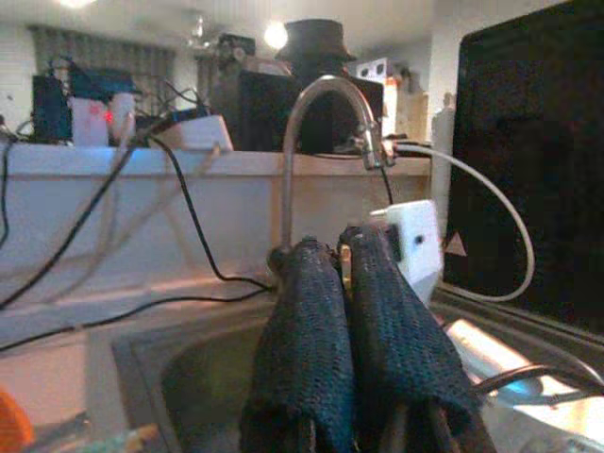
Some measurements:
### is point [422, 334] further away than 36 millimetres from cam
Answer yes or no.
yes

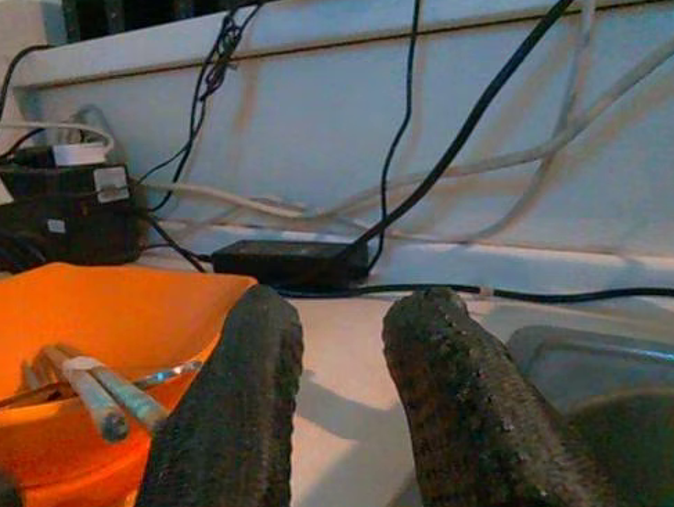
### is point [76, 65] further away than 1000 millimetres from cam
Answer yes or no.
no

